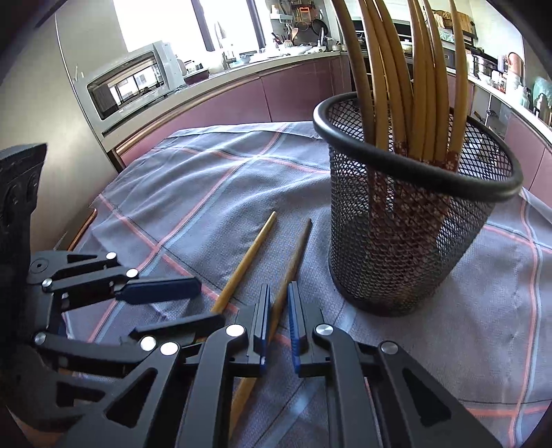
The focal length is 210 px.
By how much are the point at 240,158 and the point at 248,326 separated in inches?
8.34

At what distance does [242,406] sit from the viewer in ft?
0.288

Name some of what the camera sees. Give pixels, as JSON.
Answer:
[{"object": "silver microwave", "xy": [127, 79]}, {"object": "bright window", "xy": [159, 20]}]

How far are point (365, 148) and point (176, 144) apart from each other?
0.393m

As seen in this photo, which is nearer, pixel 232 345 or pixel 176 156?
pixel 232 345

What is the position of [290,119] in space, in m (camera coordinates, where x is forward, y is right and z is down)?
(1.107, 0.078, -0.703)

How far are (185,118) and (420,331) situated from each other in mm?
751

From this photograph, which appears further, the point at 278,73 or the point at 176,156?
the point at 278,73

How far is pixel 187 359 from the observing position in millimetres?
67

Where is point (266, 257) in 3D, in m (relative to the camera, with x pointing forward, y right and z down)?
(0.148, -0.008, 0.013)

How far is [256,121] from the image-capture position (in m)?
0.865

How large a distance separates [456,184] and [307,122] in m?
0.271

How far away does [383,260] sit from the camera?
78 mm

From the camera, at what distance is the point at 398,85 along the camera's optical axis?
0.074 meters

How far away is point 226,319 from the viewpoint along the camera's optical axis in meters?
0.124

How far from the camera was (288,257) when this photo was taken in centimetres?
14.4

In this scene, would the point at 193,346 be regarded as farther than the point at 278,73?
No

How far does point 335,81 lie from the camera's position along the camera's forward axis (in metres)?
1.555
